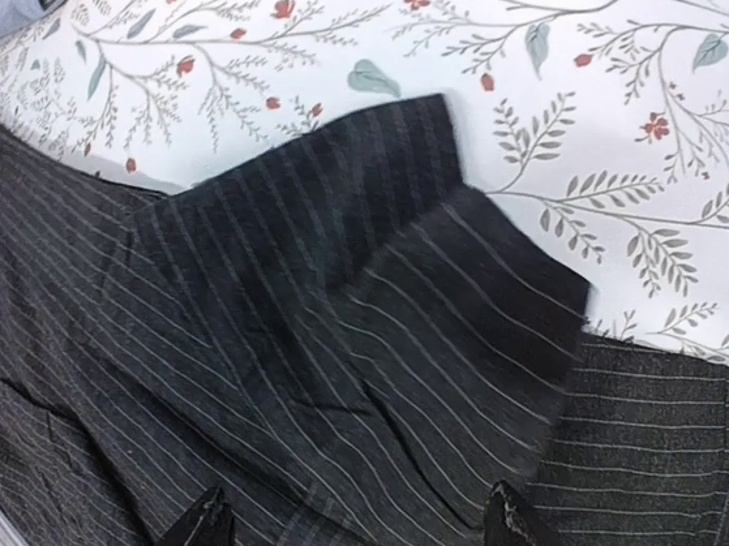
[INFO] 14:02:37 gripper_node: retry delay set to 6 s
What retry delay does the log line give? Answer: The log line gives a retry delay of 6 s.
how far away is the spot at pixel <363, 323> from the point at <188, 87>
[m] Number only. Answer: 0.185
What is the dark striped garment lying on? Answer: A white fabric with a floral print
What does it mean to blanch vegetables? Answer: Boil briefly, then cool in ice water
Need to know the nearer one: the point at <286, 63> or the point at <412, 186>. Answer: point at <412, 186>
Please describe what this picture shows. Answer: A dark cloth item with thin pale stripes lies partly folded on a white surface patterned with leaves and small red flowers, with two dark gripper tips at the bottom edge.
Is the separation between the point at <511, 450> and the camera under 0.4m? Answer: Yes
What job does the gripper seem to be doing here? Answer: It seems to be handling or folding a piece of clothing.
